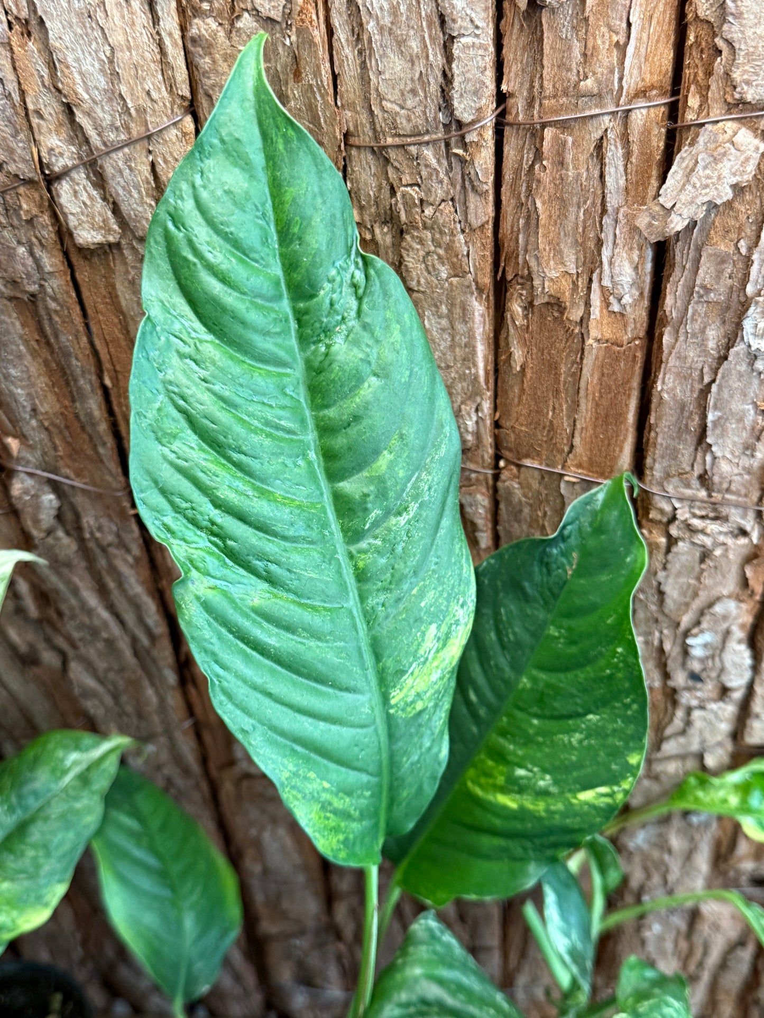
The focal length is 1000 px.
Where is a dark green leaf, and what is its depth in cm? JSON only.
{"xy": [302, 475], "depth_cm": 29.4}
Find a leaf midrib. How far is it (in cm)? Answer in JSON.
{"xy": [333, 521], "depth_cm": 30.0}
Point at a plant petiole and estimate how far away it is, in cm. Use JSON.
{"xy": [665, 904], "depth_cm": 42.6}
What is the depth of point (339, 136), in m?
0.34
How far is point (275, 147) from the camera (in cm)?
26.5
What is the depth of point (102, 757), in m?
0.38
